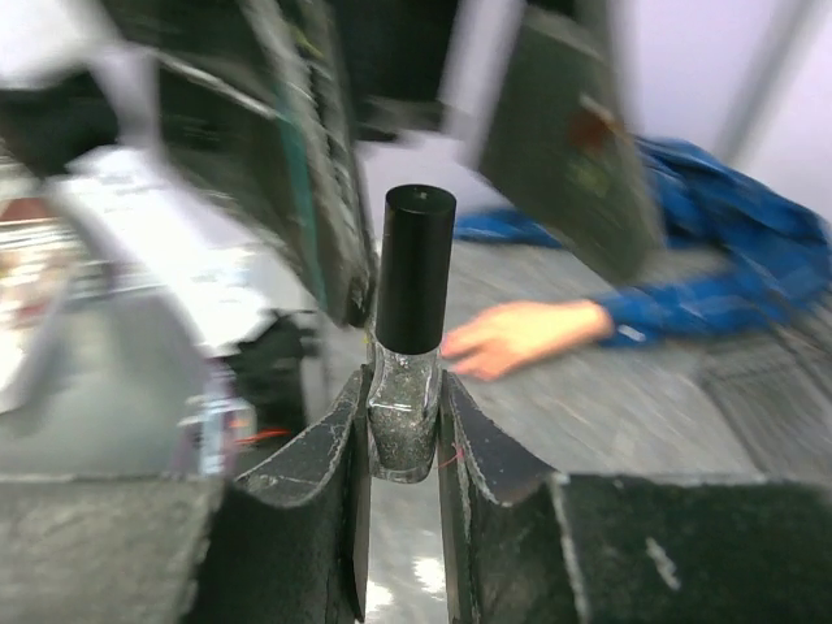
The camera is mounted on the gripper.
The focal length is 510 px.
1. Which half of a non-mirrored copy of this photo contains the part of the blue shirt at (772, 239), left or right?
right
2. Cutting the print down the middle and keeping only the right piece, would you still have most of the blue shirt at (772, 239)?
yes
